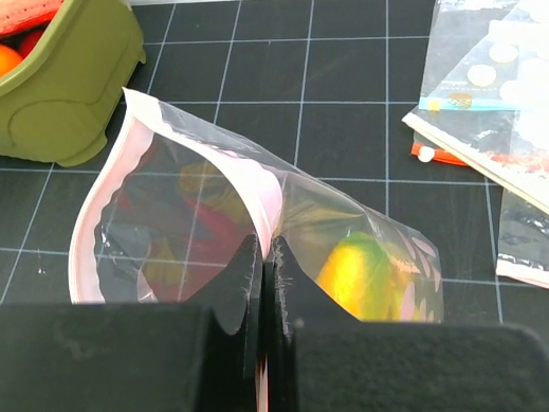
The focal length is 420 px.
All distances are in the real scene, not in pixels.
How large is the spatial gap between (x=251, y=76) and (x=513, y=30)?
1.077 ft

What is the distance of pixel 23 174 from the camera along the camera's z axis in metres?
0.53

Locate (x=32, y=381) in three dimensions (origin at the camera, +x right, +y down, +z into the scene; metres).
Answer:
(-0.018, 0.013, 0.031)

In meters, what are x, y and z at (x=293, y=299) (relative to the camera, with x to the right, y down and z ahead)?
(0.004, 0.020, 0.091)

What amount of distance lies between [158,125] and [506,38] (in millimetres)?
490

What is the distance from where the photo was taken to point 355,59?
535 millimetres

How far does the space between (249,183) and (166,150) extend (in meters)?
0.06

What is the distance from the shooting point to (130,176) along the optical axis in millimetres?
182

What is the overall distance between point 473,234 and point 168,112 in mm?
351

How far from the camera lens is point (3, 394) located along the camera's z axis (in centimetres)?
3.0

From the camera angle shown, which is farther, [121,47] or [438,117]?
[121,47]

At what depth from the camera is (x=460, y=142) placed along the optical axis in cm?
44.9

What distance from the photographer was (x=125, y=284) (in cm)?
19.6

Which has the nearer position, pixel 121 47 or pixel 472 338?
pixel 472 338

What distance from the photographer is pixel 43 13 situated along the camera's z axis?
45.0 centimetres

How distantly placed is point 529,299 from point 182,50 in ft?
1.71

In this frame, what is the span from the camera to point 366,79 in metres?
0.52

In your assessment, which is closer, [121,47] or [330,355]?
[330,355]

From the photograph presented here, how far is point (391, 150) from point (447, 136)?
0.06m

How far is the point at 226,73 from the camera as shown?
1.822ft

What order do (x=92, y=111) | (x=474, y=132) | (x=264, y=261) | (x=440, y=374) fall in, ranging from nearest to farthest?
(x=440, y=374), (x=264, y=261), (x=474, y=132), (x=92, y=111)

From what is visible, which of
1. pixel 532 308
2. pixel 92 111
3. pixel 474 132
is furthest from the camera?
pixel 92 111

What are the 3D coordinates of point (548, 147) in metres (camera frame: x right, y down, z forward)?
(0.285, -0.061, 0.428)
